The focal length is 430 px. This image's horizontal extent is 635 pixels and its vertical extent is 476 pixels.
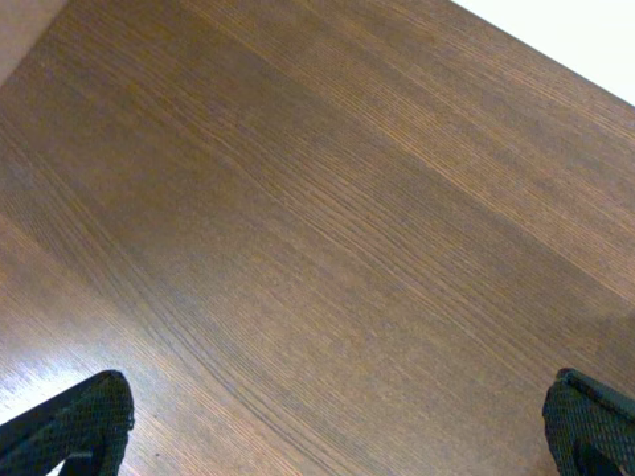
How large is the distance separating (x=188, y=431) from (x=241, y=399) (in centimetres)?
5.6

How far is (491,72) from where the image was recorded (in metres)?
0.386

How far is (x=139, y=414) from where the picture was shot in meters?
0.396

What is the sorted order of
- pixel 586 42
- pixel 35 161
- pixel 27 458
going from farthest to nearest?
pixel 35 161 > pixel 586 42 > pixel 27 458

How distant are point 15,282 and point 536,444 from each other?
1.638ft

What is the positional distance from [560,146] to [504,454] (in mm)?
268

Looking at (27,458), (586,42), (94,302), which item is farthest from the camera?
(94,302)

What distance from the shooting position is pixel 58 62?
0.464 m

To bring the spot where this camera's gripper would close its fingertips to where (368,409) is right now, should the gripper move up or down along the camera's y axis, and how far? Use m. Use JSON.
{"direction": "down", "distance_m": 0.112}

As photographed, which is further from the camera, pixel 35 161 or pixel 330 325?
pixel 35 161

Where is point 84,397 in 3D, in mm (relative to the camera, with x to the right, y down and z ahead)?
(-43, 29, 82)

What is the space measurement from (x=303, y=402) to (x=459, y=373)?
0.447 feet

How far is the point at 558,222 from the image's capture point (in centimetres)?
35.8

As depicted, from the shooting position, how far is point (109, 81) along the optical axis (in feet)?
1.480

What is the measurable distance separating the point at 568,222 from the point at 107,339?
1.408 ft

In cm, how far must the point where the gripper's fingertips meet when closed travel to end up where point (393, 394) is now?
29.0

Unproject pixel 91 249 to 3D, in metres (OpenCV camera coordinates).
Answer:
(-0.216, 0.011, 0.428)

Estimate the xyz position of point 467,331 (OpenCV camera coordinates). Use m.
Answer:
(0.129, 0.080, 0.358)

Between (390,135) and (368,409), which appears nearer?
(368,409)

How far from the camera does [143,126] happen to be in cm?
43.7

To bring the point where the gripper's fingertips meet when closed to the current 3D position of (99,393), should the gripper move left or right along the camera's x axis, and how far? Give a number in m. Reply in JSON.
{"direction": "left", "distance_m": 0.048}

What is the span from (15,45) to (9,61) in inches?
0.68

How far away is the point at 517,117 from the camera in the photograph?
0.377 m

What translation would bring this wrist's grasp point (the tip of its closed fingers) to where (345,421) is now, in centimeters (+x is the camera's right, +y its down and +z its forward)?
(1.9, 12.3, 27.0)

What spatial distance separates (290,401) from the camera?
14.76 inches

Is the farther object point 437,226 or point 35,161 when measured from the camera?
point 35,161

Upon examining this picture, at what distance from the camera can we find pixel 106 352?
0.410m
